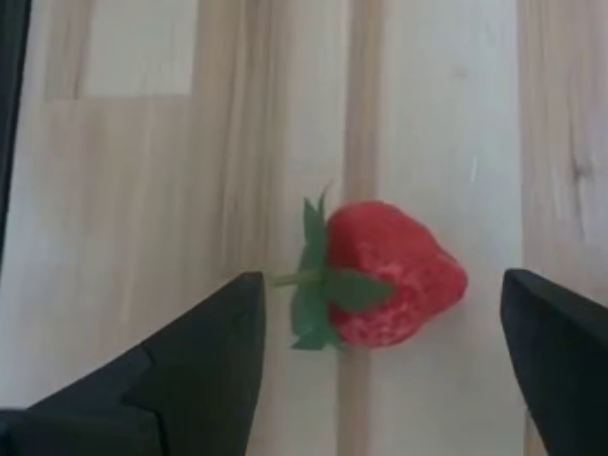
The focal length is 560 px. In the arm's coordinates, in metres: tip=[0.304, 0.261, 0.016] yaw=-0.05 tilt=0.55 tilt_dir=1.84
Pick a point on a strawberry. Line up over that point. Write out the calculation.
Strawberry: pixel (380, 296)
Where the gripper would land: (388, 290)
Offset right in the picture ≈ -0.002 m
Offset up in the picture ≈ -0.001 m
Picture right, in the arm's axes = (cos(yaw), sin(yaw)) = (cos(-0.05), sin(-0.05)) = (0.999, -0.050)
Picture up, in the arm's axes = (-sin(yaw), cos(yaw)) = (0.050, 0.999)
Move = offset right · picture right + offset up · picture up = -0.002 · (0.999, -0.050) + (-0.001) · (0.050, 0.999) = (-0.002, -0.001) m
Target = tip + move = (0.304, 0.261) + (-0.002, -0.001) = (0.302, 0.260) m
Distance to move = √((-0.002)² + (-0.001)²) = 0.002 m
Lined up before the move (within 0.02 m)? 0.002 < 0.02, so yes
